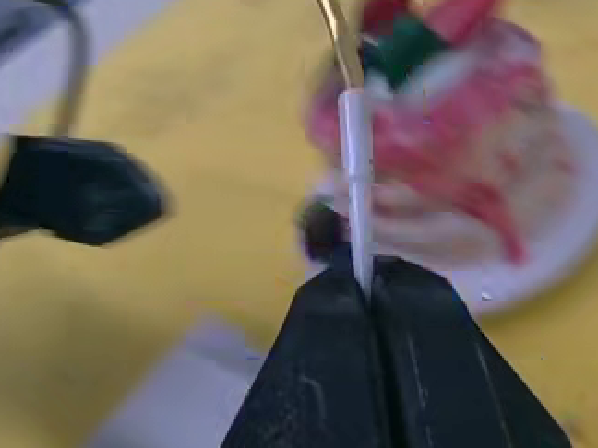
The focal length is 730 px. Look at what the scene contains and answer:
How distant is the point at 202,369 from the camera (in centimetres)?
26.9

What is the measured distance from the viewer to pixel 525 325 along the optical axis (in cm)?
23.6

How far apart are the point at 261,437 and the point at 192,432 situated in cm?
19.7

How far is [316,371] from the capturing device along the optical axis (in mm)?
69

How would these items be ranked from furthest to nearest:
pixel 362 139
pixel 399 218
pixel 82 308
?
pixel 82 308 → pixel 399 218 → pixel 362 139

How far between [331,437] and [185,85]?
17.31 inches

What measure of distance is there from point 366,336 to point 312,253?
0.20 meters

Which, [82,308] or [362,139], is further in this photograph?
[82,308]

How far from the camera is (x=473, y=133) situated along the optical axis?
0.713 feet

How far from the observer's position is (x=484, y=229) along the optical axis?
0.763 feet

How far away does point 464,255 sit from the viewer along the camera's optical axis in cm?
23.9

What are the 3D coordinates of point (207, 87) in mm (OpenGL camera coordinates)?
(-59, 89, -465)

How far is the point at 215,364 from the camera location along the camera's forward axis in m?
0.27

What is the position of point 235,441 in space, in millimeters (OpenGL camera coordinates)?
(-6, -20, -66)

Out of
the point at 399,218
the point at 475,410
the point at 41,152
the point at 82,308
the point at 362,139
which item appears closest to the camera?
the point at 475,410

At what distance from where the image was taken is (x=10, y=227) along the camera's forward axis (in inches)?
8.77

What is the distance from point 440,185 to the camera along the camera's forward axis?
22.5cm

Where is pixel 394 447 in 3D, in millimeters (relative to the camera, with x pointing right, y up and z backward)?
(9, -20, -66)

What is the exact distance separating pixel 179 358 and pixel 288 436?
0.726ft

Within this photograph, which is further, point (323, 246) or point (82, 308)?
point (82, 308)

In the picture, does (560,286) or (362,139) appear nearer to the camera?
(362,139)
